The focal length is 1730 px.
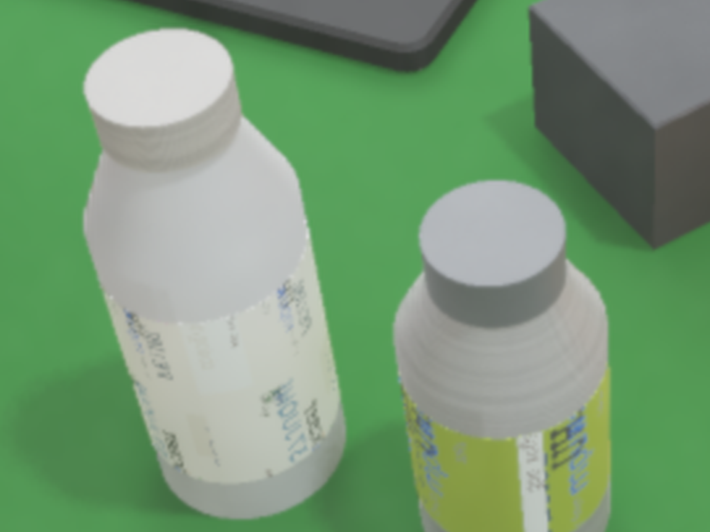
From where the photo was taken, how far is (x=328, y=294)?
1.572 ft

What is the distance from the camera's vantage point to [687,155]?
1.494 ft

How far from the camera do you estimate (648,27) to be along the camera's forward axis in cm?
46.8

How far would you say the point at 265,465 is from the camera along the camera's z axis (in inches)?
16.44

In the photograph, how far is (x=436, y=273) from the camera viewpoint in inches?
13.80
